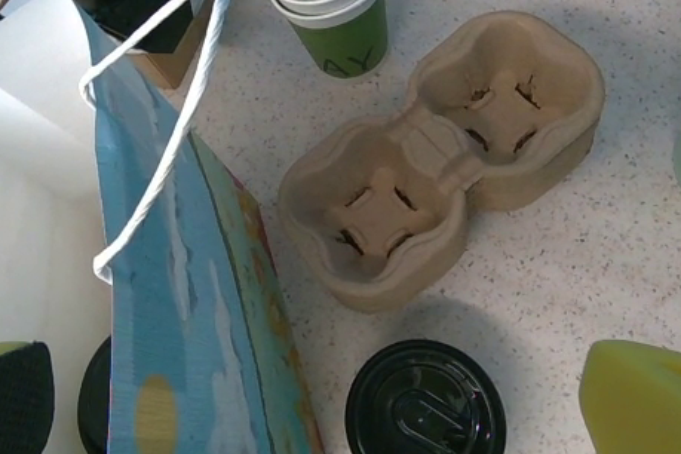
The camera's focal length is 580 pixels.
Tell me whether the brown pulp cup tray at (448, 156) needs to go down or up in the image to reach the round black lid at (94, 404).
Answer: down
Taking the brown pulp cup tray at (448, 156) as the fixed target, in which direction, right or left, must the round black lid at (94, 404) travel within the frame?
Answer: right
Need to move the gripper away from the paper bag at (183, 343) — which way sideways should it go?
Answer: right
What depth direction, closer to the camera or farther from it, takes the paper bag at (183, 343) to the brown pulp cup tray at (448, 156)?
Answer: farther
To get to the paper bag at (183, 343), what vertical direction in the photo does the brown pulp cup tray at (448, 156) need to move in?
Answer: down
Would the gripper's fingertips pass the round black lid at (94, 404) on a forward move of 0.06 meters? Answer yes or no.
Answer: no
